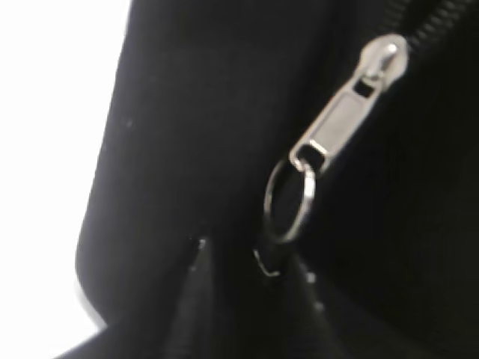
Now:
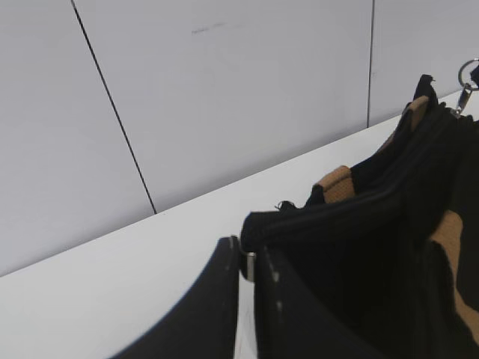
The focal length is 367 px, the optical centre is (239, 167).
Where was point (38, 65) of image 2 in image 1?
out of view
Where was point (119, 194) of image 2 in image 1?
out of view
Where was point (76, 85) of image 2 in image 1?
out of view
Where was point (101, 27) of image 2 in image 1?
out of view
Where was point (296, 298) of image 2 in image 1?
on the gripper
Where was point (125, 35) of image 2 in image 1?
out of view
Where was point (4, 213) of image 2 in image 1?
out of view
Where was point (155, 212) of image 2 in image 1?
out of view
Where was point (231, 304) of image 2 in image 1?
on the gripper
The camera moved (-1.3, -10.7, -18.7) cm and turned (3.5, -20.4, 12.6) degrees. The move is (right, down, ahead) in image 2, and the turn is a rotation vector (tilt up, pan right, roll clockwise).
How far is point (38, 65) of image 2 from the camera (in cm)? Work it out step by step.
Match in image 1: out of view, so can't triangulate
Depth by eye ≈ 38.3 cm
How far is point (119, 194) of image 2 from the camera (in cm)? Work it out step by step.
Match in image 1: out of view, so can't triangulate
Depth by eye ≈ 50.4 cm
